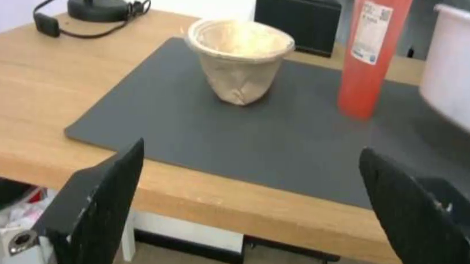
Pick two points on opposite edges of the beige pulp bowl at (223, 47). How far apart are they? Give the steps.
Physical size ≈ 12.9 cm
Endpoints: (191, 26), (273, 79)
Size in the image = √((273 - 191)² + (79 - 26)²) = 98 px
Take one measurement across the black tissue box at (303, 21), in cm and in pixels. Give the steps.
Physical size ≈ 19.6 cm
Endpoints: (255, 11), (336, 29)
Size in the image = √((336 - 255)² + (29 - 11)²) = 83 px
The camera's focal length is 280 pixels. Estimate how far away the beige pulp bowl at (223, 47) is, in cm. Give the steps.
Distance = focal length × physical size / size in the image = 280 × 12.9 / 98 = 36.9 cm
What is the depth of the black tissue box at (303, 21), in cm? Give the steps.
Distance = focal length × physical size / size in the image = 280 × 19.6 / 83 = 66.1 cm
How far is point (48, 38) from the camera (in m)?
0.527
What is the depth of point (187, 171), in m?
0.284
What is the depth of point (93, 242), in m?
0.088
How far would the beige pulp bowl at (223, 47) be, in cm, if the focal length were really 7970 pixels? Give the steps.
Distance = focal length × physical size / size in the image = 7970 × 12.9 / 98 = 1049.1 cm
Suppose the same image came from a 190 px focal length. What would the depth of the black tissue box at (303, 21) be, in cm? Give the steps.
Distance = focal length × physical size / size in the image = 190 × 19.6 / 83 = 44.9 cm
